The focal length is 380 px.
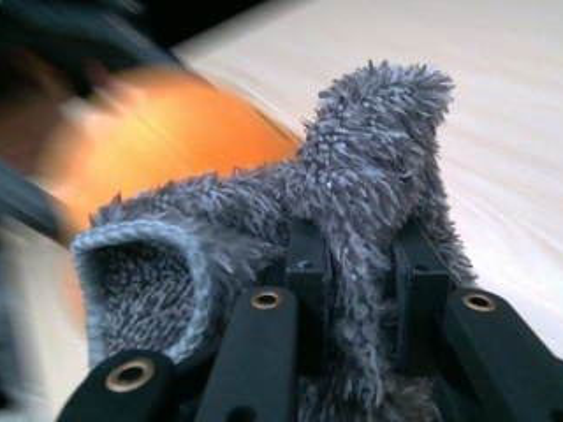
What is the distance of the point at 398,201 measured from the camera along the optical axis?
0.086 m

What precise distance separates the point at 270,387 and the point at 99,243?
2.50 inches

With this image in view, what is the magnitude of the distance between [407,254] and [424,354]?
0.066 feet

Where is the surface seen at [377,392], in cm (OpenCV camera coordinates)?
(1.9, 3.7, 7.5)

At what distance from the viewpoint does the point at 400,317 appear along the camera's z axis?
76 mm

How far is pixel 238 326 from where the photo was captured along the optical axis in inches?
2.49

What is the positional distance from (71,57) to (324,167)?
0.130 m

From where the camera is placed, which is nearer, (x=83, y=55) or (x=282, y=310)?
(x=282, y=310)

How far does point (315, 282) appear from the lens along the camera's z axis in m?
0.073

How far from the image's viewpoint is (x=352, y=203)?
3.29 inches

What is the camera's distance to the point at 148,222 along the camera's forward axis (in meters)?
0.096

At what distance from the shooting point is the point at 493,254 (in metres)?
0.201

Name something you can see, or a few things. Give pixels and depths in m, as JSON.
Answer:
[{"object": "grey fuzzy cloth", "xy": [363, 185], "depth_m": 0.084}]

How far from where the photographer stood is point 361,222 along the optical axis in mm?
83

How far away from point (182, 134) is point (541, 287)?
18.2cm

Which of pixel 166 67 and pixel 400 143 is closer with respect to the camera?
pixel 400 143

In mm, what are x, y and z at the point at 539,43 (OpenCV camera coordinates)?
(244, -159, 340)

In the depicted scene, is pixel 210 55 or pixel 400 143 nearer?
pixel 400 143
